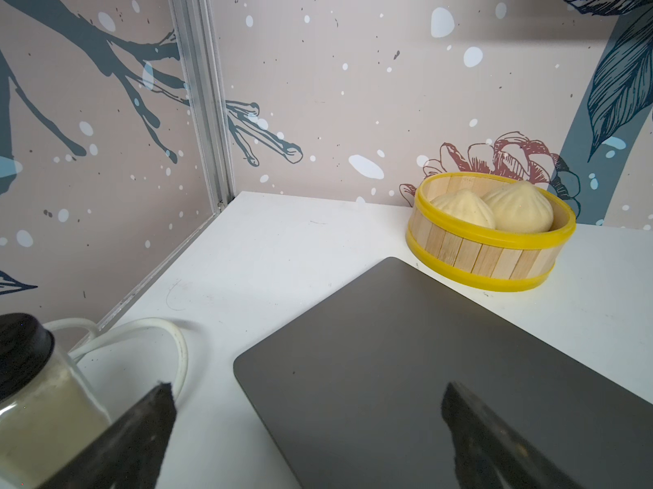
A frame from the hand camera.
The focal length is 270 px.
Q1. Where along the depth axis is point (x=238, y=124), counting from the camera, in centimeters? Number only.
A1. 47.1

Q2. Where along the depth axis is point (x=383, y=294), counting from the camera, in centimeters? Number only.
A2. 28.4

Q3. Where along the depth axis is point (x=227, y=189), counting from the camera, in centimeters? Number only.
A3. 50.6

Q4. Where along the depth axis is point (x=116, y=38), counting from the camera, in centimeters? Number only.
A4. 29.1

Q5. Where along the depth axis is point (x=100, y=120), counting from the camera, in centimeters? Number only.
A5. 28.2

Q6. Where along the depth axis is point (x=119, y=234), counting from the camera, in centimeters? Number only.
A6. 31.9

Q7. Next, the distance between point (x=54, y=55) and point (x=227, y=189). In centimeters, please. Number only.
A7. 28.8

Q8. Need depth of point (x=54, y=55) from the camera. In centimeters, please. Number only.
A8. 23.4

